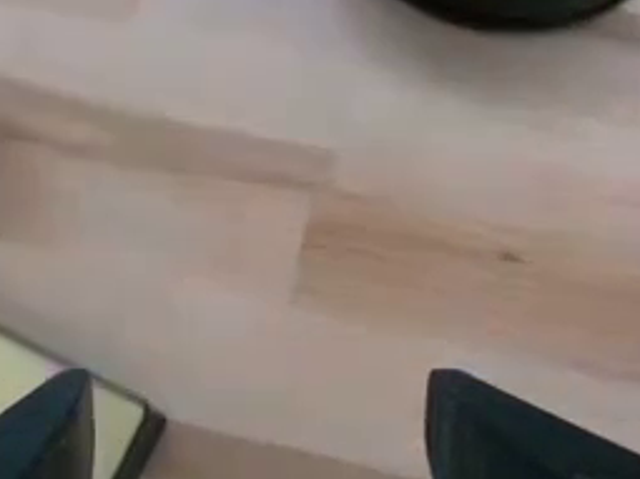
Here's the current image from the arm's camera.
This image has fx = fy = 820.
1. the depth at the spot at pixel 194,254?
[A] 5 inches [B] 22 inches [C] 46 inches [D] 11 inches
D
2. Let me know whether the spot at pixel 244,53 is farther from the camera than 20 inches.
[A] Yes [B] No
B
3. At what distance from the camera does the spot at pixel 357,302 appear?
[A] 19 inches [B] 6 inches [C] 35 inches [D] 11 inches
D
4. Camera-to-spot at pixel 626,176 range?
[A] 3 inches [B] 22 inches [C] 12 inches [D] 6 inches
C
